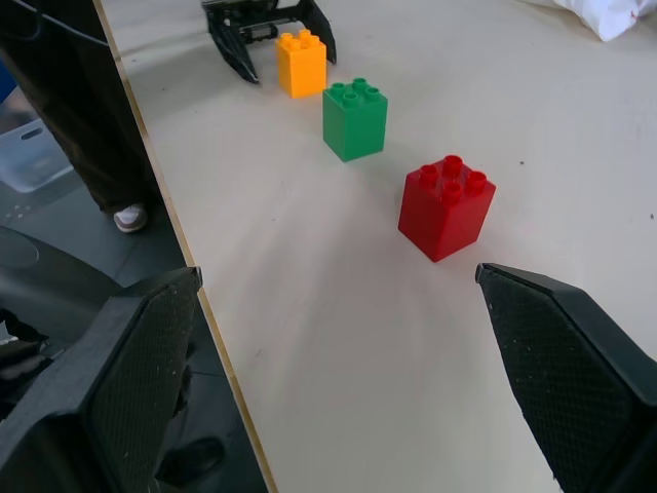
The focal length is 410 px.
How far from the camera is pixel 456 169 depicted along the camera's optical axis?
20.2cm

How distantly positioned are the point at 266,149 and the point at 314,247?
0.100m

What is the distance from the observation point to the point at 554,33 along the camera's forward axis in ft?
1.405

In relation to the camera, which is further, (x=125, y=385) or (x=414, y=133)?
(x=414, y=133)

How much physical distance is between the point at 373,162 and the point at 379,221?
56mm

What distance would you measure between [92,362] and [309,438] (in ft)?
0.360

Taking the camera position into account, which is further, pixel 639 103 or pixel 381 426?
pixel 639 103

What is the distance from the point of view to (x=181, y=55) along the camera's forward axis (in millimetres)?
396

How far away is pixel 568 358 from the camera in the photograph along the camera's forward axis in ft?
0.229

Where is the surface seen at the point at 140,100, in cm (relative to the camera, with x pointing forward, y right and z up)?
(33.7, -15.0, 11.8)

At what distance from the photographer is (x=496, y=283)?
0.097 m

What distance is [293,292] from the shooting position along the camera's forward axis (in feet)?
0.651

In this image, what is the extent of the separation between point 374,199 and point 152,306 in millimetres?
185

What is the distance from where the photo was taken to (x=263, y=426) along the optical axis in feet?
0.507

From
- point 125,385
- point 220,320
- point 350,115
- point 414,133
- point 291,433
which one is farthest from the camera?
point 414,133

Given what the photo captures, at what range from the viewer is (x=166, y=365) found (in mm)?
81

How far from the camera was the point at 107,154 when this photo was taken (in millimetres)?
1079

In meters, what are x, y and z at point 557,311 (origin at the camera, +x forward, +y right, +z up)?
(0.073, 0.043, -0.013)

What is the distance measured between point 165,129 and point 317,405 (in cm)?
23.6

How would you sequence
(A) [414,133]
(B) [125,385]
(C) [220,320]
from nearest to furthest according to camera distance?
(B) [125,385] < (C) [220,320] < (A) [414,133]

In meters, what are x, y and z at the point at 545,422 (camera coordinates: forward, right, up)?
(0.076, 0.042, -0.034)

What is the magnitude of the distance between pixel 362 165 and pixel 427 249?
8.5cm

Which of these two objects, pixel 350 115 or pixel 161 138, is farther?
pixel 161 138
